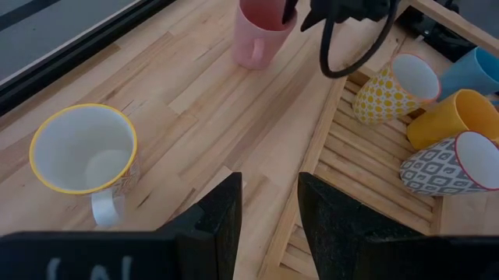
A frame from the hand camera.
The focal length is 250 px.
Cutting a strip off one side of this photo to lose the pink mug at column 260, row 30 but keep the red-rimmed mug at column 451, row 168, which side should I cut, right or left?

Left.

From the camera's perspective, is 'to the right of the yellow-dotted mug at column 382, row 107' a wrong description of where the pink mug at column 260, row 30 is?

Yes.

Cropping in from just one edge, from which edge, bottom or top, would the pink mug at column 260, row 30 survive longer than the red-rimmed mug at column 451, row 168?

Bottom.

